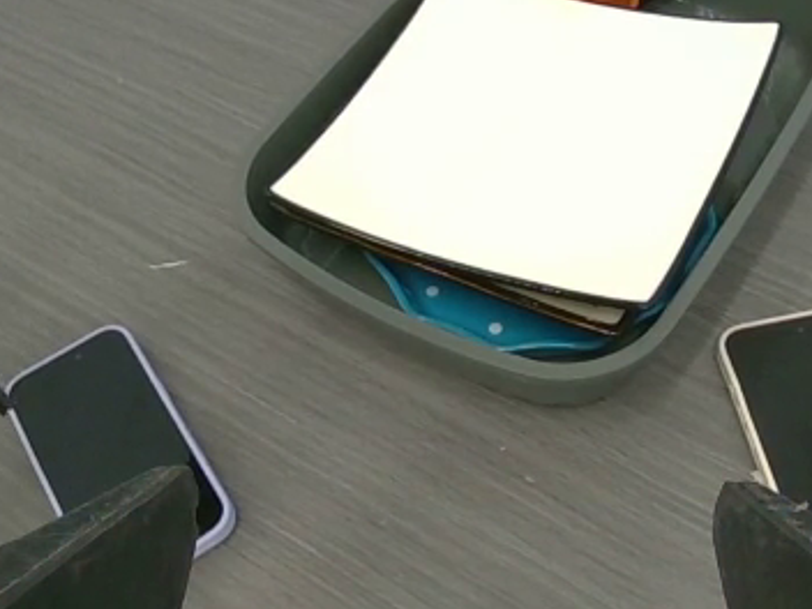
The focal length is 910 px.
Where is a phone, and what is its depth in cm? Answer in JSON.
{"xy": [98, 420], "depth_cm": 47.5}
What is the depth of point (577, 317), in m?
0.427
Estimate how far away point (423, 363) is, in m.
0.488
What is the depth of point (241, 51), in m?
0.628
